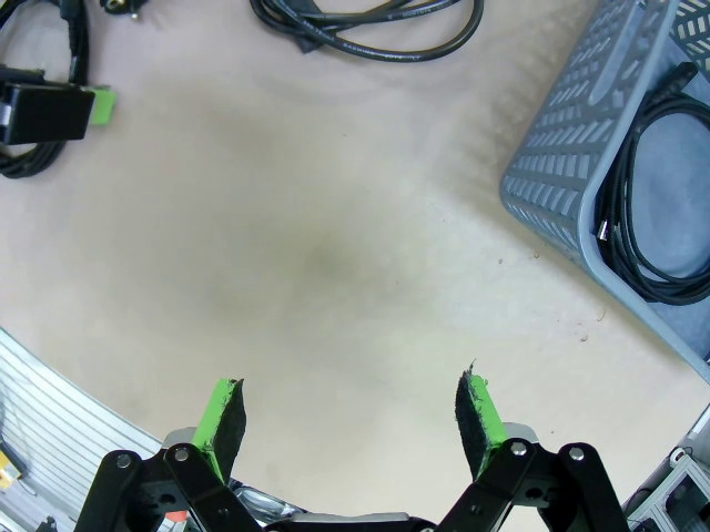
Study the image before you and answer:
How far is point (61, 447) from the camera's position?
326 millimetres

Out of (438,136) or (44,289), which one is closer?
(438,136)

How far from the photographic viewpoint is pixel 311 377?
28.3 centimetres

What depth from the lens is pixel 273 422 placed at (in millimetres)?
296

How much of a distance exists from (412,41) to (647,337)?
0.954 ft

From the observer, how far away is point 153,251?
0.848ft

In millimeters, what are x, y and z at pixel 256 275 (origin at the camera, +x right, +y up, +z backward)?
(-65, -1, -261)

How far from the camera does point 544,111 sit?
0.713 feet

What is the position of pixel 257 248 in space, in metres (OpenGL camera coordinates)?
(-0.063, 0.016, -0.256)

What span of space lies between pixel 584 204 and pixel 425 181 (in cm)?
13.1

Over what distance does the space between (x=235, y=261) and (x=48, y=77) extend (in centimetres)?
22.2

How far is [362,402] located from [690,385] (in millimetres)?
324

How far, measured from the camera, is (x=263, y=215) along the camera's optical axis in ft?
0.82

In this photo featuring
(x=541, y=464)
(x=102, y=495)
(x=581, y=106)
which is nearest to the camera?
(x=102, y=495)

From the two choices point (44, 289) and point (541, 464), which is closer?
point (541, 464)

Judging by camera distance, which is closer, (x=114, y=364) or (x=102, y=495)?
(x=102, y=495)

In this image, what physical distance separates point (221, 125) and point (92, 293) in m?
0.17

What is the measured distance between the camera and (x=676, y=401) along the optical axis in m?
0.29

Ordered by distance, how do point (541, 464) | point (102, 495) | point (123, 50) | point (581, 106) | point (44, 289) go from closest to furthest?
1. point (102, 495)
2. point (541, 464)
3. point (581, 106)
4. point (123, 50)
5. point (44, 289)

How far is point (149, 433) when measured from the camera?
30.7 cm

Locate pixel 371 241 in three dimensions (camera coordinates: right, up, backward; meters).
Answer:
(0.010, 0.021, -0.253)

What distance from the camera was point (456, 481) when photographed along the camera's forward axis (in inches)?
12.23

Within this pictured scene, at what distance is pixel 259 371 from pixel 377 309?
99 mm
